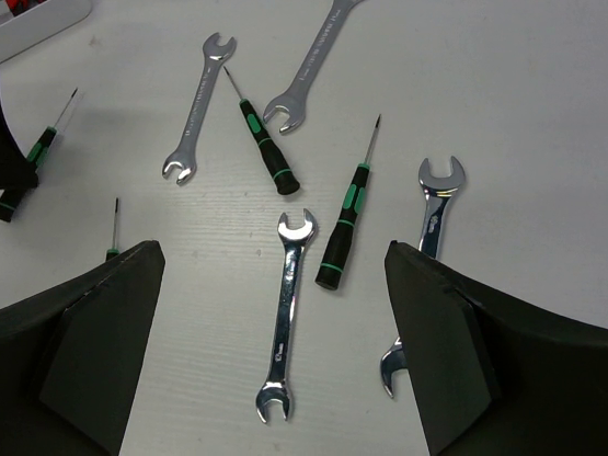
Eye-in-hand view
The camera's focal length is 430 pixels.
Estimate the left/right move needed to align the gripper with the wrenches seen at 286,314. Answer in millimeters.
Right: 10 millimeters.
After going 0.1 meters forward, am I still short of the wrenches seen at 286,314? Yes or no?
No.
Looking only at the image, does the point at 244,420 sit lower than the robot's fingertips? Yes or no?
Yes.
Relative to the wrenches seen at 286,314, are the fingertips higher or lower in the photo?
Higher.
